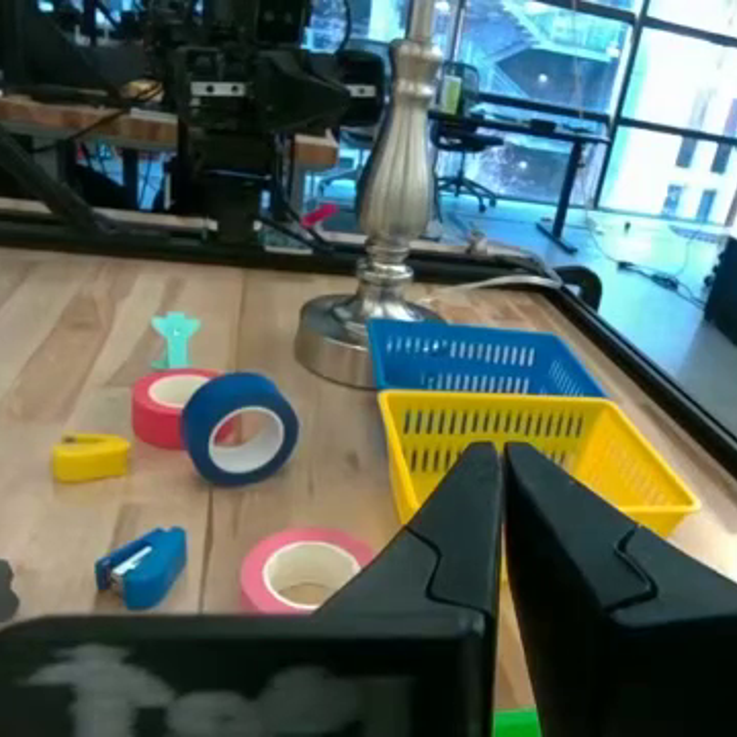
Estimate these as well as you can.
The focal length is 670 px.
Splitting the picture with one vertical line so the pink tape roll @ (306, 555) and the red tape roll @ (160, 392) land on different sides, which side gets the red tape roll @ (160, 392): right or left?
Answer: left
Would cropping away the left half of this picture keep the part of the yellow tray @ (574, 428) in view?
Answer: yes
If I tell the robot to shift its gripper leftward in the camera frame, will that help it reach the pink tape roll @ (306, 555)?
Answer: yes
